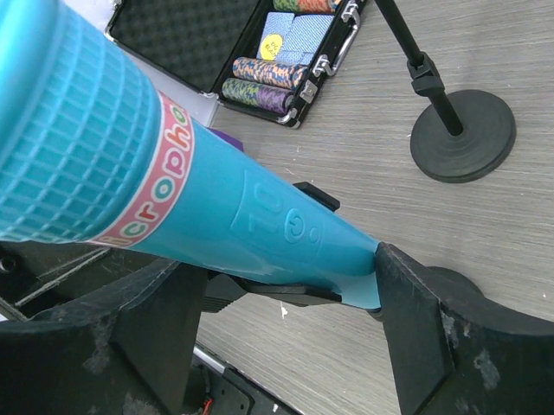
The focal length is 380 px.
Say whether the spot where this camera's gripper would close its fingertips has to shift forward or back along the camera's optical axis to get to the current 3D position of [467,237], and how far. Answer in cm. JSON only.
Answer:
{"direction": "forward", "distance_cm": 23.6}

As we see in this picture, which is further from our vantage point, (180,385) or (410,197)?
(410,197)

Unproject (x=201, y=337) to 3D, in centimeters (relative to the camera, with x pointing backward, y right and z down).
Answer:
(-58.4, -11.6, 20.1)

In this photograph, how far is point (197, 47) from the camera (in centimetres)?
69.6

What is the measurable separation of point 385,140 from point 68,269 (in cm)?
41.3

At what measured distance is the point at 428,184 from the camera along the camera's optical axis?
1.414ft

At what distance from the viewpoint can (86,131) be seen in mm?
64

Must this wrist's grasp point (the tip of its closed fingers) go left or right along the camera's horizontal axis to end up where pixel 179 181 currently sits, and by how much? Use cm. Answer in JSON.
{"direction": "left", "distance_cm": 2.7}

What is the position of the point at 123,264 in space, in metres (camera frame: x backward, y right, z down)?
(-0.162, -0.065, 0.024)

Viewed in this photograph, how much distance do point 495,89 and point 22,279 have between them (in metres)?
0.470

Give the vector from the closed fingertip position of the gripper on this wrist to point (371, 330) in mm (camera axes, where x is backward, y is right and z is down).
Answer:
(-270, 102, 123)

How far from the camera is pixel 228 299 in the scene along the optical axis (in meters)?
0.163

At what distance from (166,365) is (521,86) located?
45.7 centimetres

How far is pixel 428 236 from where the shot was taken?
41.2 cm

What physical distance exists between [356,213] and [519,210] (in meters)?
0.186

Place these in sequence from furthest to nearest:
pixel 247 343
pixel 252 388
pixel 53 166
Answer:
pixel 247 343 > pixel 252 388 > pixel 53 166

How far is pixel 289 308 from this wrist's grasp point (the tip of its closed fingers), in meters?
0.370

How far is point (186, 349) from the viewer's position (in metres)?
0.121

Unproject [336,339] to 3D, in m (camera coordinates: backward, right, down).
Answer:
(-0.444, 0.072, 0.158)

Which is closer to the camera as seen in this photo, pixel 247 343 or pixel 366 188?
pixel 366 188

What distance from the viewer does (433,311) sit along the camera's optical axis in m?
0.085

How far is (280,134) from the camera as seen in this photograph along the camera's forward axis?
614 millimetres

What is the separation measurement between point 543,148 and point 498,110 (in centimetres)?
6.1

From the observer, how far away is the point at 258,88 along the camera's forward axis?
61.3 centimetres

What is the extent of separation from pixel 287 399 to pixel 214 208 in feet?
1.443

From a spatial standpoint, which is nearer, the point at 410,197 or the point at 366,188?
the point at 410,197

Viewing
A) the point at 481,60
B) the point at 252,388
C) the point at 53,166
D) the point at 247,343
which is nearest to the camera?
the point at 53,166
